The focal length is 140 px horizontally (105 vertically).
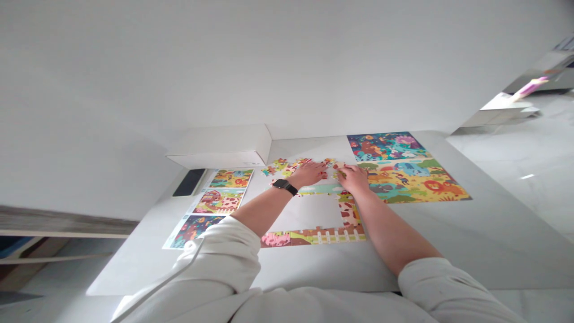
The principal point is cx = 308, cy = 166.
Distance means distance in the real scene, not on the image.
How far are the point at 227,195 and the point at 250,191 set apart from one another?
8.4 cm

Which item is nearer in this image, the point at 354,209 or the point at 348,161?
the point at 354,209

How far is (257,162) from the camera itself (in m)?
0.611

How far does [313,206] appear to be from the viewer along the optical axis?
474 mm

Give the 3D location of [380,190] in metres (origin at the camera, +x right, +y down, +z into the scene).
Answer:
(0.257, 0.115, 0.501)

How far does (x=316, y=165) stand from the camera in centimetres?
53.9

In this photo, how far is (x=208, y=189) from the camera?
0.561m

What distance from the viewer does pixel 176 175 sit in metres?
0.610

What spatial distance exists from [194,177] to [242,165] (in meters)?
0.208

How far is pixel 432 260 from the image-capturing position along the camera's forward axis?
29.1cm

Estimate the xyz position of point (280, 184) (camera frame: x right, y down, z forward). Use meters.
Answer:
(-0.079, 0.071, 0.397)

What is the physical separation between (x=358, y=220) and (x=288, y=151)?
469 millimetres

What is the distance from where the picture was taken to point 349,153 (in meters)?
0.640

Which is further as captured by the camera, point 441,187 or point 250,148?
point 250,148

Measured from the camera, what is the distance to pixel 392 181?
1.716ft

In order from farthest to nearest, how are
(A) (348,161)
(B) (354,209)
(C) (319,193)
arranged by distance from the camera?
(A) (348,161)
(C) (319,193)
(B) (354,209)

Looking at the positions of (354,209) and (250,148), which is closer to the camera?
(354,209)

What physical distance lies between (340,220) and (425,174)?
0.409 meters

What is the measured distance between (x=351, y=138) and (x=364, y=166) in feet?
0.769

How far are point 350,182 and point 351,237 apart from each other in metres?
0.209

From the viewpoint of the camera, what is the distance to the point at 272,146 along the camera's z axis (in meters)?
0.713

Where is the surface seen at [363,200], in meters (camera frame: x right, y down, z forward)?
(0.166, 0.139, 0.424)

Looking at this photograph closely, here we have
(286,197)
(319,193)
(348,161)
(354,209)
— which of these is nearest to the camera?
(286,197)
